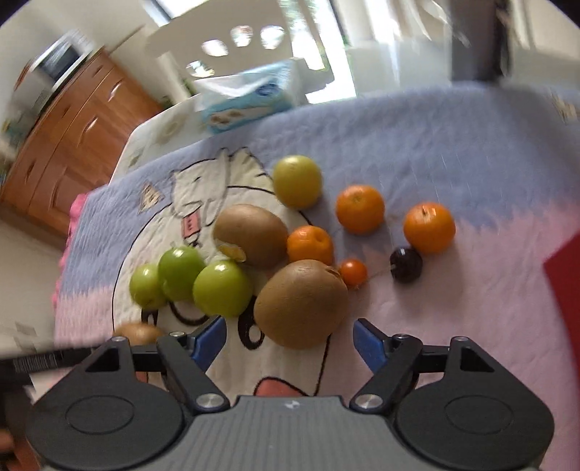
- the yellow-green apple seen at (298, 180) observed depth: 219 mm
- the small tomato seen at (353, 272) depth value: 194 mm
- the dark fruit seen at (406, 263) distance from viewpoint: 180 mm
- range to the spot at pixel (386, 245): 206 mm
